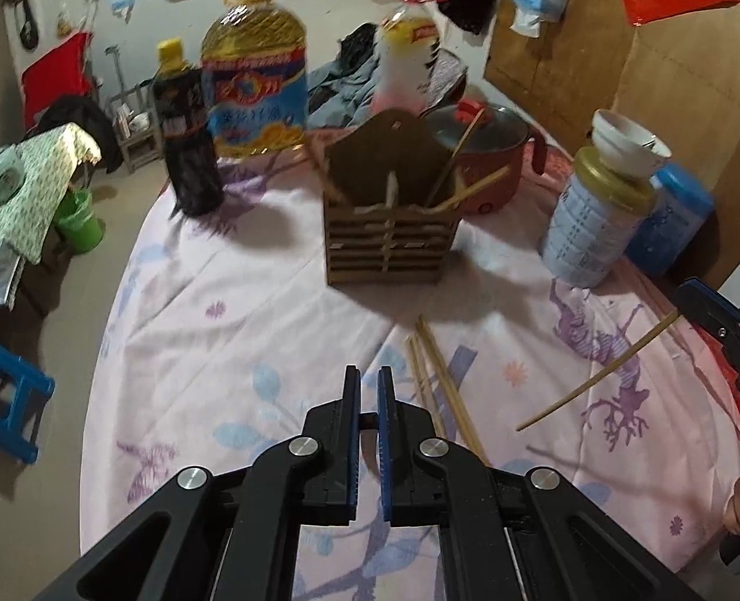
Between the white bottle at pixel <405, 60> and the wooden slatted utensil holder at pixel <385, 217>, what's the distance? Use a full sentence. A straight line from the white bottle at pixel <405, 60> to the wooden slatted utensil holder at pixel <385, 217> would be 30.4 cm long.
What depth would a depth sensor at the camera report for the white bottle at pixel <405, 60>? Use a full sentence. The distance from the camera to the white bottle at pixel <405, 60> comes out to 45.7 cm.
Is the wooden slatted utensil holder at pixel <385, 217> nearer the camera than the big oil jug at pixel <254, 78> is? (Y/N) Y.
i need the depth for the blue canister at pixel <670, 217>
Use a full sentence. The image puts the blue canister at pixel <670, 217> at a depth of 40.7 cm.
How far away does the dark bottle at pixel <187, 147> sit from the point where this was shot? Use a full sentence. Measured from the camera, the dark bottle at pixel <187, 147> is 40.7 cm away.
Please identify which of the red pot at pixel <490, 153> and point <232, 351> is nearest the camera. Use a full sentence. Of the red pot at pixel <490, 153> and point <232, 351>, the shallower in depth is point <232, 351>.
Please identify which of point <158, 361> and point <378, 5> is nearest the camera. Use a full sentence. Of point <158, 361> and point <378, 5>, the camera is closer to point <158, 361>.
